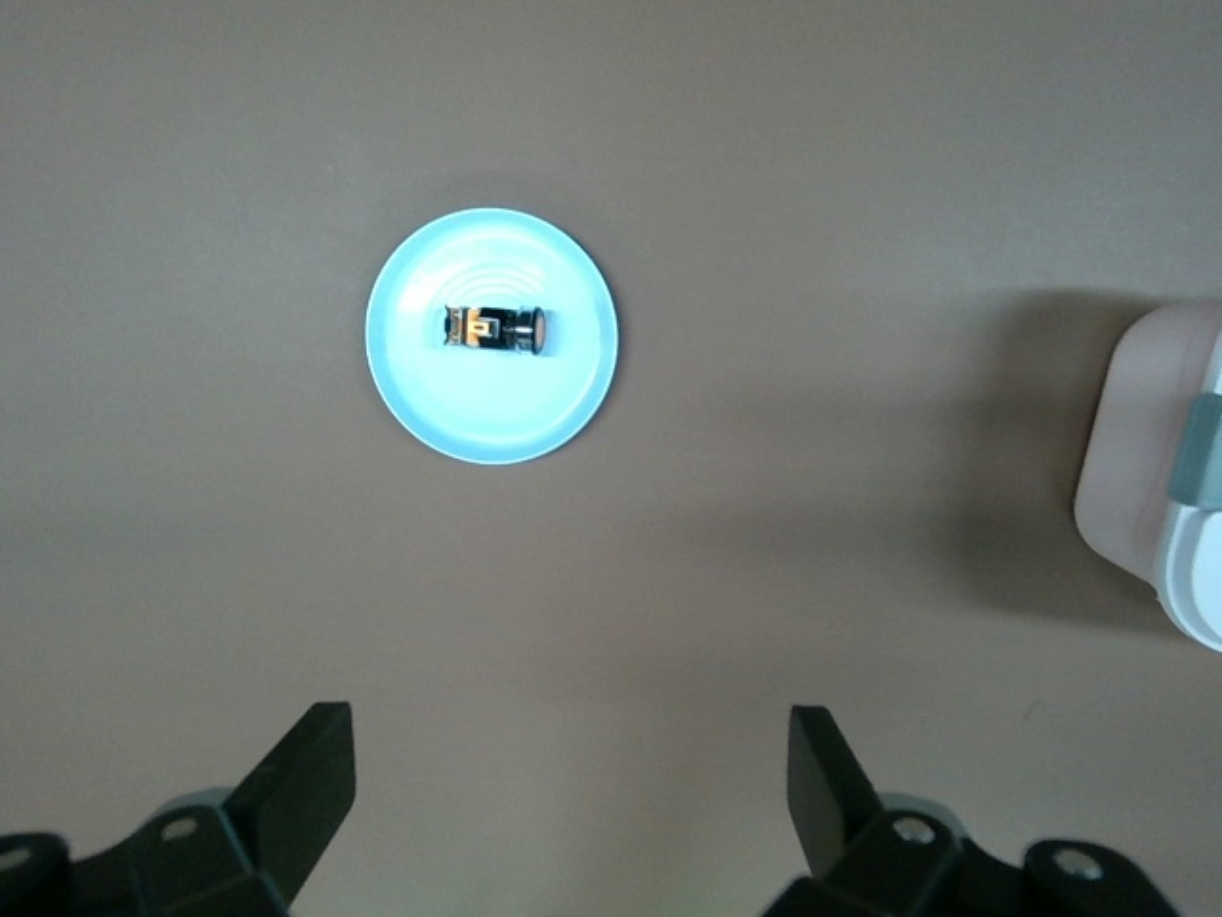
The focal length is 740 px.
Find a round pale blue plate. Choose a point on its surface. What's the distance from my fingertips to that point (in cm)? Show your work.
Where the fingertips would meet: at (570, 746), depth ~ 16.4 cm
Round pale blue plate: at (482, 405), depth ~ 56.5 cm
Ahead = object depth - fingertip depth = 56.5 - 16.4 = 40.1 cm
Right of the fingertips ~ -9.3 cm
Down from the fingertips ~ -10.9 cm
Total distance = sqrt(ahead**2 + right**2 + down**2) = sqrt(40.1**2 + (-9.3)**2 + (-10.9)**2) = 42.6 cm
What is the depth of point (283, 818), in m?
0.12
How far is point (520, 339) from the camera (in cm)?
52.3
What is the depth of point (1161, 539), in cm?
43.9
